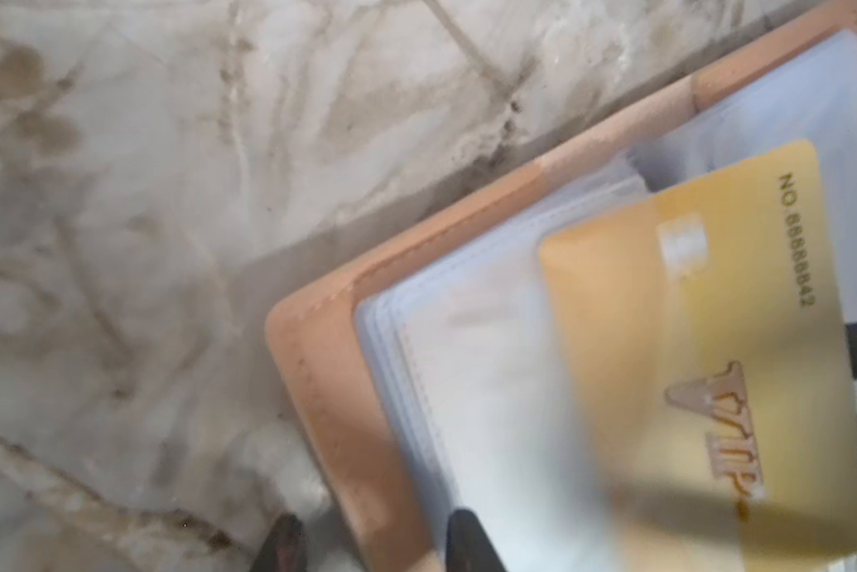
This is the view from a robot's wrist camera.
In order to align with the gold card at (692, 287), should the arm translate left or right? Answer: right
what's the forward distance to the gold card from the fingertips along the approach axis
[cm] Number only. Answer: 2.4
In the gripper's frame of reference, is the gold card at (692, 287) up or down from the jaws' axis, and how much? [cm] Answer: 3.3 up
